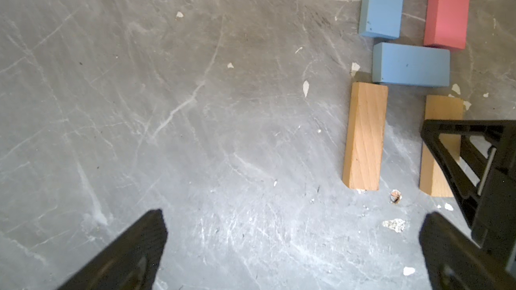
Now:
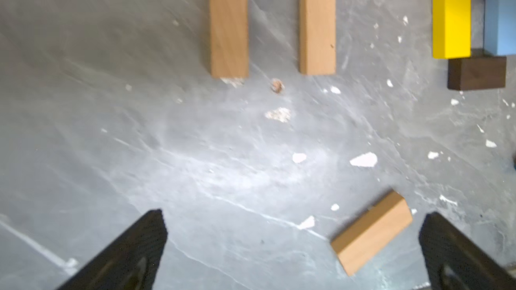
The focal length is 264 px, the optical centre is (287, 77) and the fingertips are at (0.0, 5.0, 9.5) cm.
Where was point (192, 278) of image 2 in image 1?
out of view
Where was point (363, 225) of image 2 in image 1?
out of view
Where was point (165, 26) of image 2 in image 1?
[310, 133]
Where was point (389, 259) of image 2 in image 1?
out of view
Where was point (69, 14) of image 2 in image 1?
[243, 117]
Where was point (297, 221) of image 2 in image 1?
out of view
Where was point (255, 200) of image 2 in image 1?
out of view
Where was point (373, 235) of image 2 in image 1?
out of view
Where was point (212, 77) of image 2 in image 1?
[346, 184]
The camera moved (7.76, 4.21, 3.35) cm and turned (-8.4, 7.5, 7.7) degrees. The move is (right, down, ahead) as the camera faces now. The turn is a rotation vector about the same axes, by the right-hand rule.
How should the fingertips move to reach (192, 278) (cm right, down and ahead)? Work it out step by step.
In image 1: out of view, so can't triangulate
Depth ≈ 19.7 cm
Right of the camera ≈ -7.1 cm
Down from the camera ≈ 14.1 cm
From the fingertips = (right, down, depth) - fingertips = (-7.1, 14.1, 19.7) - (0.0, 5.0, 9.5) = (-7.1, 9.1, 10.2) cm
Would closing now pinch that exact spot? no
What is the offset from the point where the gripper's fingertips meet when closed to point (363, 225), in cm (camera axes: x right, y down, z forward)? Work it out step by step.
In image 1: out of view, so can't triangulate
Depth ≈ 22.8 cm
Right of the camera ≈ 6.6 cm
Down from the camera ≈ 12.0 cm
From the fingertips = (right, down, depth) - fingertips = (6.6, 12.0, 22.8) - (0.0, 5.0, 9.5) = (6.6, 7.0, 13.3) cm
Would closing now pinch that exact spot? no
